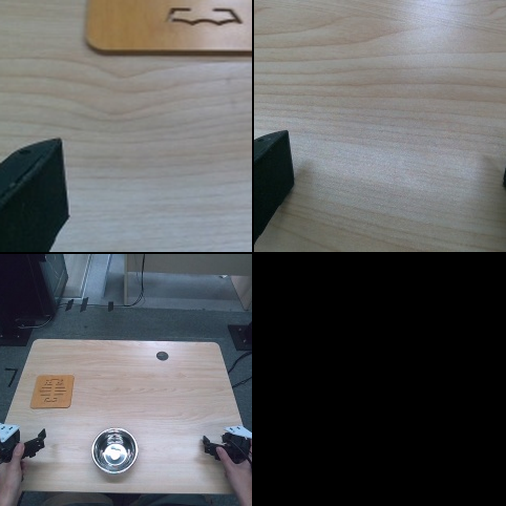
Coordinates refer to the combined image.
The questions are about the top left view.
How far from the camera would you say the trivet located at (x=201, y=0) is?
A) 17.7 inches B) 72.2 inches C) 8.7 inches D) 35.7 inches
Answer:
C
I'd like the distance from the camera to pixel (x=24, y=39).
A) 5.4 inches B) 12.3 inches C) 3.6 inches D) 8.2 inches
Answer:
D
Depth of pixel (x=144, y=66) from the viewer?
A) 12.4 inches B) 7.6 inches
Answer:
B
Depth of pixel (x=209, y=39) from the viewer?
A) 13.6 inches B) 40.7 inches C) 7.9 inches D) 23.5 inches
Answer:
C
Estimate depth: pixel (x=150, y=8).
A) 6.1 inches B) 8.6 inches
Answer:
B
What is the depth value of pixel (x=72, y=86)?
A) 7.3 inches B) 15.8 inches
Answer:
A
